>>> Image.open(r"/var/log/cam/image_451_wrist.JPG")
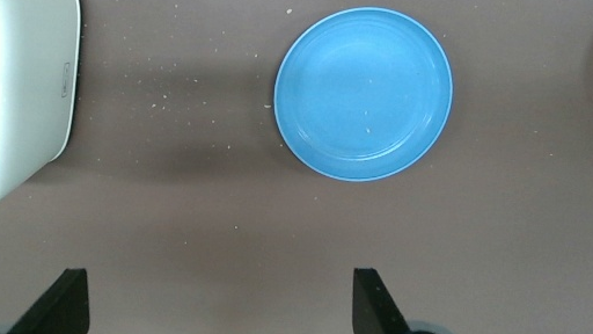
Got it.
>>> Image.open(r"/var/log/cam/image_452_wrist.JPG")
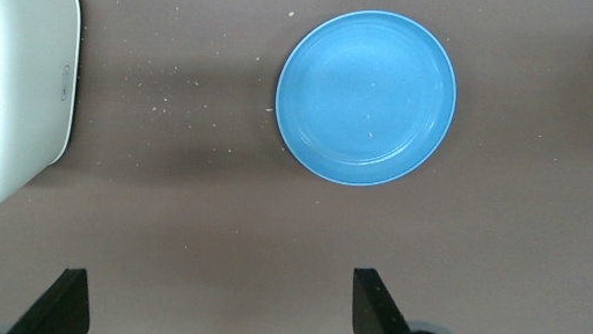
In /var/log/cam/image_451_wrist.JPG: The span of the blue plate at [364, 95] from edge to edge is 200 mm.
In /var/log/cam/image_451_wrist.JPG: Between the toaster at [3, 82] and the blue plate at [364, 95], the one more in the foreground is the toaster.
